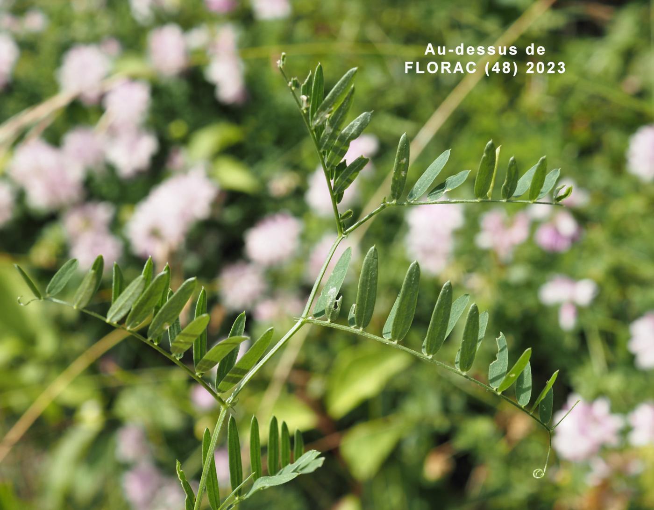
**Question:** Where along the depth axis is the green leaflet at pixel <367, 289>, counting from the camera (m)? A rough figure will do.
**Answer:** 0.24 metres

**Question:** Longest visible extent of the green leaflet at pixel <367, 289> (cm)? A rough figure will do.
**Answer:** 2 centimetres

